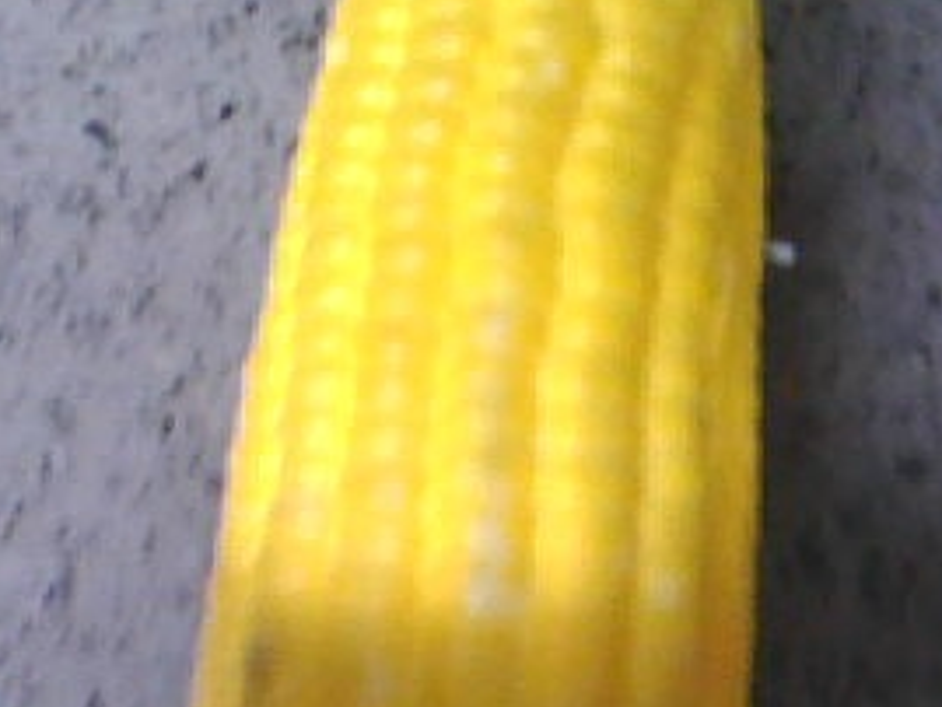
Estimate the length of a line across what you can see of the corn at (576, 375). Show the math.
Actual size: about 4.3 cm
Opposite edges: (258, 349), (754, 391)
Size in pixels = sqrt((754 - 258)^2 + (391 - 349)^2) = 498 px
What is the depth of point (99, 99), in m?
0.20
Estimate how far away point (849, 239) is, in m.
0.18
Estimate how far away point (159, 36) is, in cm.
19.6
